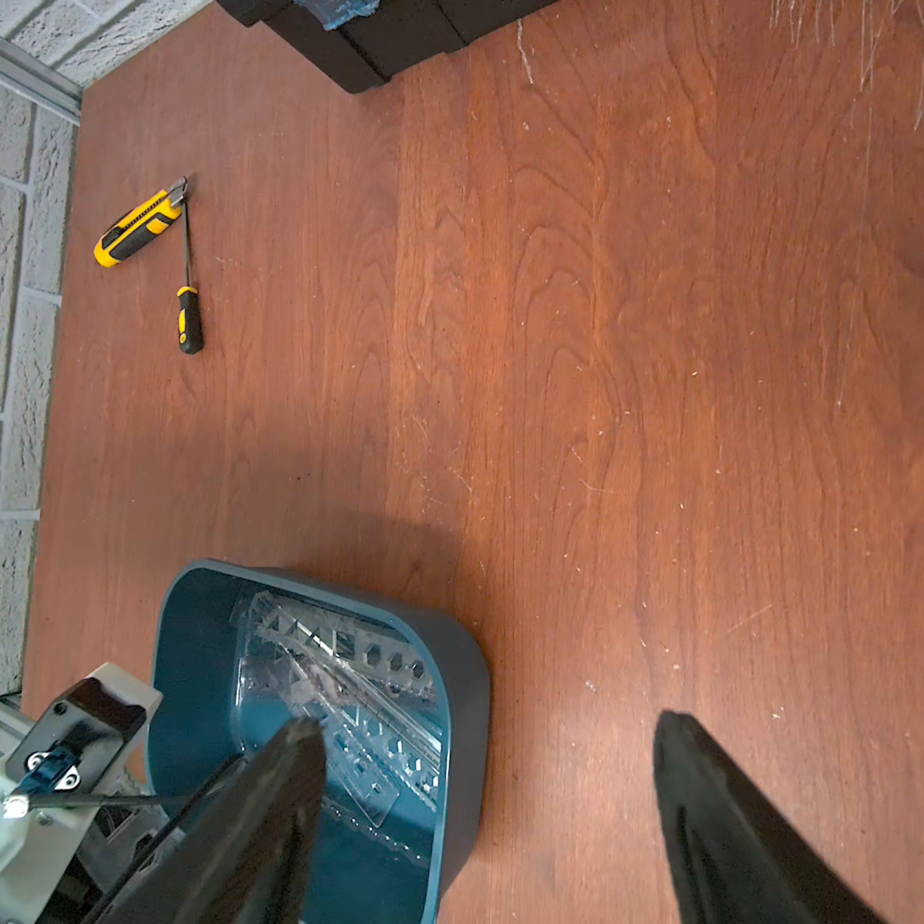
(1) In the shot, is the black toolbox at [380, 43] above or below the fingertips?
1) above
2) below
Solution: 1)
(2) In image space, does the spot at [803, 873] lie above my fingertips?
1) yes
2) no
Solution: 2)
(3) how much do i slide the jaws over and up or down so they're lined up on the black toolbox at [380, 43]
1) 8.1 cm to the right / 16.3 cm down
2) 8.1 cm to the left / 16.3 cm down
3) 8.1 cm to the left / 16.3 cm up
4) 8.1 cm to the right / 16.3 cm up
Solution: 3)
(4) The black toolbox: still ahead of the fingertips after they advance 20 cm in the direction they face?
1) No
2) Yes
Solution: 2)
